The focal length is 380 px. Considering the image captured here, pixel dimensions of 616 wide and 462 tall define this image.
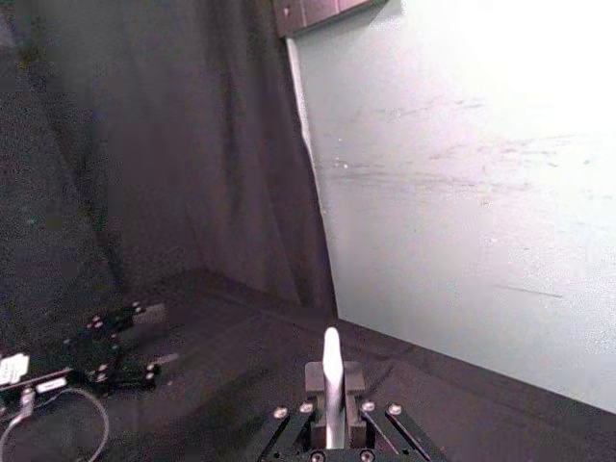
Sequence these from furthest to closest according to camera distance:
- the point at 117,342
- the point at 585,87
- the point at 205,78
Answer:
the point at 205,78
the point at 585,87
the point at 117,342

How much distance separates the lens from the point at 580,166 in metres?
0.559

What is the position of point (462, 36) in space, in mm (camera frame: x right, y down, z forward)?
(253, -319, 612)

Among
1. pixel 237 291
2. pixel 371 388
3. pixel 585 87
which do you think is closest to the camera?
pixel 371 388

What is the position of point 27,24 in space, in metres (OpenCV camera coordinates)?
(-0.481, -0.356, 0.647)

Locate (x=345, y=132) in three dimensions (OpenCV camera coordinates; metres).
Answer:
(0.084, -0.220, 0.841)

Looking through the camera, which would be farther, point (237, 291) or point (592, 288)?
point (237, 291)

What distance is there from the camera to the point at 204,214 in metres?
0.890

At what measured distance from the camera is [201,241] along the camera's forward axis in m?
0.907

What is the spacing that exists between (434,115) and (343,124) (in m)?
0.215

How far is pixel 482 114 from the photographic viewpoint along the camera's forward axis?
629 mm

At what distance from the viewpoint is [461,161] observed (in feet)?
2.232

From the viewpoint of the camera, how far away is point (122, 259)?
821 millimetres

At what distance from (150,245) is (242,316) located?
33.7 cm

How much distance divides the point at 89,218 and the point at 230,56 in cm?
45.5

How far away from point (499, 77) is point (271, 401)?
0.582 meters

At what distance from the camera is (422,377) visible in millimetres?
430

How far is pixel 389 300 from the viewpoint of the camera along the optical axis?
2.980 ft

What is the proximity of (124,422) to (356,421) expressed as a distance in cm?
42.4

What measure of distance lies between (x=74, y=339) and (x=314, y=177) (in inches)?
25.44

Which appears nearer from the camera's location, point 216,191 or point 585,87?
point 585,87

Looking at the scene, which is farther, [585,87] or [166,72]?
[166,72]

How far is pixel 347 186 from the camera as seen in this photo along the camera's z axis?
88.5 cm
